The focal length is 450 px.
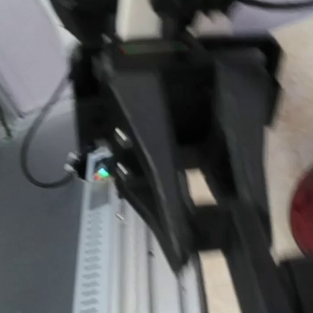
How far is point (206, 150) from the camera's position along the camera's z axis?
0.738ft

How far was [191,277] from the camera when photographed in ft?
1.35

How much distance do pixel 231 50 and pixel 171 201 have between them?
8.2 cm

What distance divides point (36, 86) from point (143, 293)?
1.581ft

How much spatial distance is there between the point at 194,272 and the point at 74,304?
0.418 feet

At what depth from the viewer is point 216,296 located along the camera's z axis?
1.269 ft

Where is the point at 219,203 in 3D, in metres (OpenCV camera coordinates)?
(0.022, 0.017, 0.156)

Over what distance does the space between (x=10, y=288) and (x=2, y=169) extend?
0.818 feet

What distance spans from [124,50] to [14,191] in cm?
48.5

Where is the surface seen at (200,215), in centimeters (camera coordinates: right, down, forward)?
(1.5, 2.0, 15.3)

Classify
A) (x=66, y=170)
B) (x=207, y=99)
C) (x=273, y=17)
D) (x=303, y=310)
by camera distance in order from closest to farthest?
(x=303, y=310) → (x=207, y=99) → (x=66, y=170) → (x=273, y=17)

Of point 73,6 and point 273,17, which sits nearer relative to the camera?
point 73,6

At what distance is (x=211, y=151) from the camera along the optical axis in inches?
8.76

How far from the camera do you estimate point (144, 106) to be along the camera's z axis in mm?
176

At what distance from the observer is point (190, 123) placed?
8.44 inches

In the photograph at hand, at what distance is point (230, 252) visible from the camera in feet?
0.49

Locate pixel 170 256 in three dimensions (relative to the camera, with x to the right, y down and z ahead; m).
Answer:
(0.005, 0.037, 0.162)

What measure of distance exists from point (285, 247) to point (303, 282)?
27.4 cm

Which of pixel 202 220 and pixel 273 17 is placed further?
pixel 273 17

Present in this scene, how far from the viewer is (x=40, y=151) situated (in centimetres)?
68.1

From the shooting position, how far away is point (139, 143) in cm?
16.9

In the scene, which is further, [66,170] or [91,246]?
[66,170]

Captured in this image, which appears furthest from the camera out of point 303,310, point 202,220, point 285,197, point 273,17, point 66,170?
point 273,17
